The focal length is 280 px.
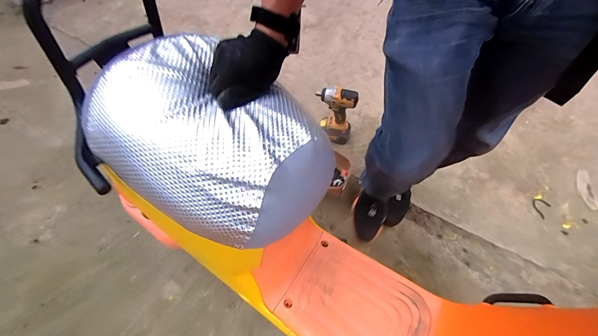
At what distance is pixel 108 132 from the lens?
345 mm

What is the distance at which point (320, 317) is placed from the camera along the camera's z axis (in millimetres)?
633

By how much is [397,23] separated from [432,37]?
5.1 cm

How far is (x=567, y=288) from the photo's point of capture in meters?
0.917

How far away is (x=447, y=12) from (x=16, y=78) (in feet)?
6.356

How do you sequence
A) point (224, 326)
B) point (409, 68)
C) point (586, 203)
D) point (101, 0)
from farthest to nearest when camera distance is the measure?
point (101, 0), point (586, 203), point (224, 326), point (409, 68)

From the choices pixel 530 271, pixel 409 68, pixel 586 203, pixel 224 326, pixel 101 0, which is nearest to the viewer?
pixel 409 68

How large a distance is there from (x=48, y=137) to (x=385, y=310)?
1454 mm

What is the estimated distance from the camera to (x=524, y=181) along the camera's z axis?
110.6 centimetres

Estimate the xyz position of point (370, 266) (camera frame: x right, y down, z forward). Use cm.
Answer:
(18.4, 25.4, 72.3)

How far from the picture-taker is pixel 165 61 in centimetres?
39.4

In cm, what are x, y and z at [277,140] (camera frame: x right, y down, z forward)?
(-2.7, -3.4, 35.1)

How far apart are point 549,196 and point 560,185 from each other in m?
0.073

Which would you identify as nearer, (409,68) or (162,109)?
(162,109)

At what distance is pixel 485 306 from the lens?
614mm

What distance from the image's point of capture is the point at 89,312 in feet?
2.903

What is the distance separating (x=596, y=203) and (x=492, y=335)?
2.988 feet

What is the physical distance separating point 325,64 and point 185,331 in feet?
4.200

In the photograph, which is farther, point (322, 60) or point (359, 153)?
point (322, 60)

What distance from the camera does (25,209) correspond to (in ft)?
3.337

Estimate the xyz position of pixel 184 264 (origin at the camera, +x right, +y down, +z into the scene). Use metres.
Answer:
(-0.387, 0.325, 0.944)

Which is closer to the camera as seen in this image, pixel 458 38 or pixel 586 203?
pixel 458 38

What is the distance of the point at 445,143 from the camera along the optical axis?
1.480 ft
